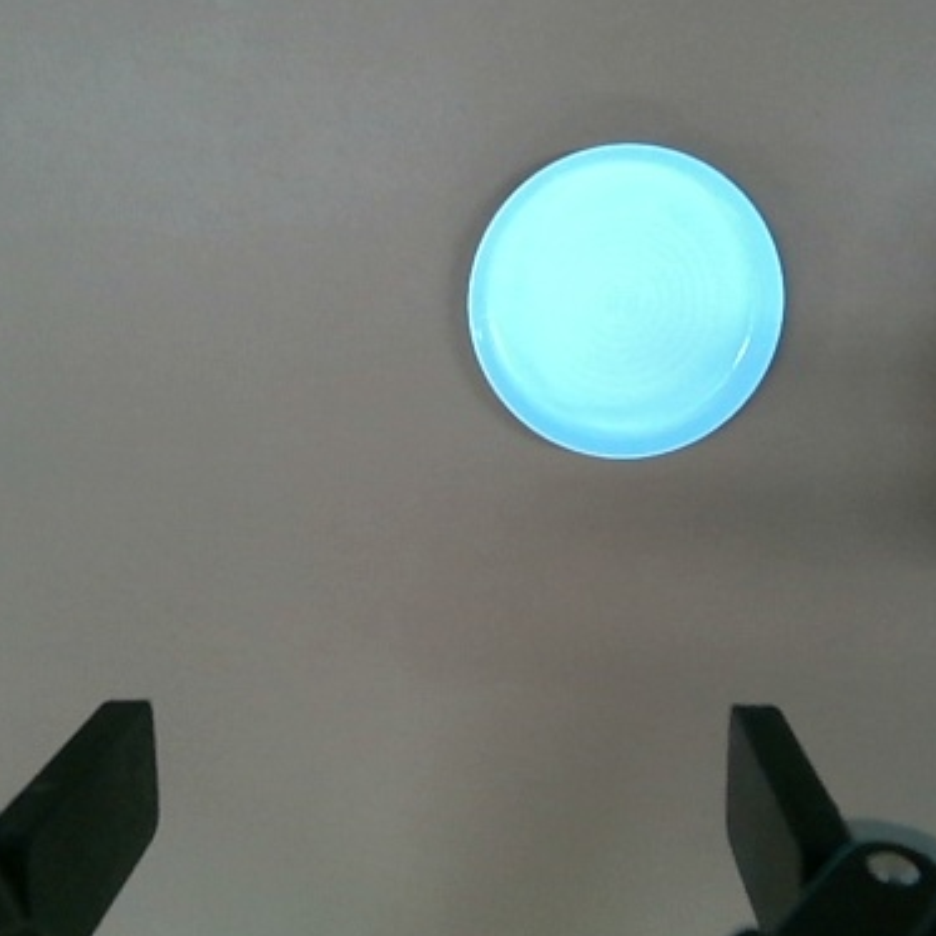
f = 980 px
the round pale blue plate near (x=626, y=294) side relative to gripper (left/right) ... right
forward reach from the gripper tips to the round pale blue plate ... 43 centimeters
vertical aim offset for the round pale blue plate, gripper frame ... up 8 centimeters
